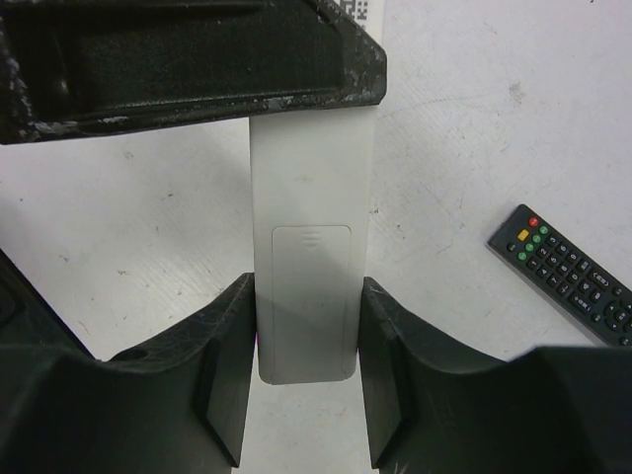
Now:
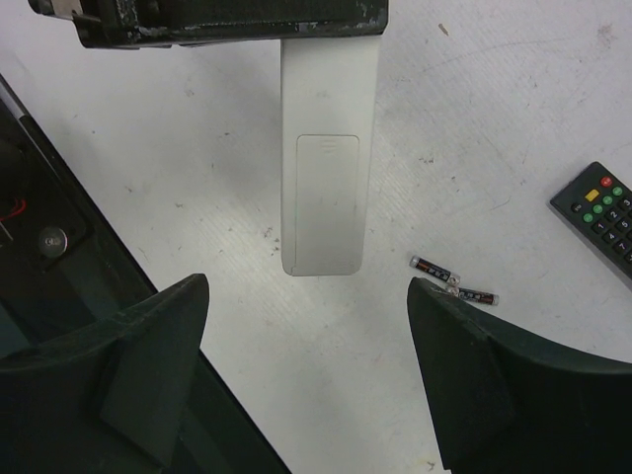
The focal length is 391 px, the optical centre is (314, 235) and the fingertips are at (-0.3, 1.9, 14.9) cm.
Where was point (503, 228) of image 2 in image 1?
[448, 271]
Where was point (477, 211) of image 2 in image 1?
[423, 256]
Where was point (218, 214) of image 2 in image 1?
[166, 278]
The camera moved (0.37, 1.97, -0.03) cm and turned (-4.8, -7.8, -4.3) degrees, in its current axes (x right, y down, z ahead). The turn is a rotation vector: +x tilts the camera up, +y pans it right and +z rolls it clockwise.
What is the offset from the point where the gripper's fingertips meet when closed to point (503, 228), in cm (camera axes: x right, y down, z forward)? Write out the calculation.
Same point in image 1: (448, 271)
Lens distortion: small
Corrected for the turn = (448, 271) rotated by (4.8, 7.8, 4.3) degrees = (508, 252)
Parallax in y = 252 - 228 = 24 px
Pixels from centre = 252 - 235 = 17 px
Depth = (focal length * move down - pixels from centre * move ahead) / parallax = (391 * 1.97 - 17 * (-0.03)) / 24 = (770.27 - (-0.51)) / 24 = 770.78 / 24 = 32.1 cm
Right of the camera: about 15.7 cm
Down from the camera: about -0.6 cm
Offset = (right, down, depth) - fingertips = (15.7, -0.6, 32.1) - (-0.3, 1.9, 14.9) = (16.0, -2.5, 17.2) cm
Between the fingers? no
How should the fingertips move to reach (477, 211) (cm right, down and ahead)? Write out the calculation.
Same point in image 1: (423, 256)
Lens distortion: small
Corrected for the turn = (423, 256) rotated by (4.8, 7.8, 4.3) degrees = (482, 234)
Parallax in y = 234 - 211 = 23 px
Pixels from centre = 234 - 235 = -1 px
Depth = (focal length * move down - pixels from centre * move ahead) / parallax = (391 * 1.97 - (-1) * (-0.03)) / 23 = (770.27 - 0.03) / 23 = 770.24 / 23 = 33.5 cm
Right of the camera = (x - centre x) * depth / focal length = (477 - 314) * 33.5 / 391 = 14.0 cm
Down from the camera = (y - centre y) * depth / focal length = (211 - 235) * 33.5 / 391 = -2.1 cm
Offset = (right, down, depth) - fingertips = (14.0, -2.1, 33.5) - (-0.3, 1.9, 14.9) = (14.3, -4.0, 18.6) cm
Between the fingers? no
